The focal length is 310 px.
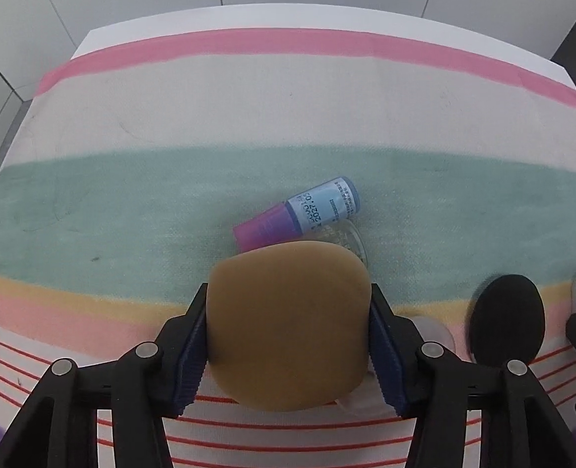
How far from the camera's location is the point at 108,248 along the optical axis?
0.455 feet

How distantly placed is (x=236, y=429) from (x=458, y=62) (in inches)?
11.13

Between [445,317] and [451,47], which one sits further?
[451,47]

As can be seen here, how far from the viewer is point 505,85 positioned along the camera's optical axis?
0.600 ft

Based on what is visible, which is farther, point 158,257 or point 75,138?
point 75,138

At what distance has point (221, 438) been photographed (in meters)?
0.112

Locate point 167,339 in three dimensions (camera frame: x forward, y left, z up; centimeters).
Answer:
(8.4, 3.6, -3.2)

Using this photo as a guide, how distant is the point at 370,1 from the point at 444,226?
62.7 cm

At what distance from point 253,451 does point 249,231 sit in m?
0.100

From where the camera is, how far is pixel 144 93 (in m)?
0.172

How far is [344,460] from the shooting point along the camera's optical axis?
0.109 meters

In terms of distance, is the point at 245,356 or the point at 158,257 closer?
the point at 245,356

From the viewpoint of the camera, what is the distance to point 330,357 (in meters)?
0.095

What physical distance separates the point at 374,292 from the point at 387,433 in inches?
2.86

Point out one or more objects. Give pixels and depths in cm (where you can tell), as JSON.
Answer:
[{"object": "striped cloth", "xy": [170, 117], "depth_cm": 16.4}, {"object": "clear round lid", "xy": [347, 239]}, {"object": "tan makeup sponge", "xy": [288, 325], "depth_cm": 9.5}]

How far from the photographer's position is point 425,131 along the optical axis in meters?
0.163

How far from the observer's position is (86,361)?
4.72 inches

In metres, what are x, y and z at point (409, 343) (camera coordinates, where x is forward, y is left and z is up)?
(0.081, -0.035, -0.033)
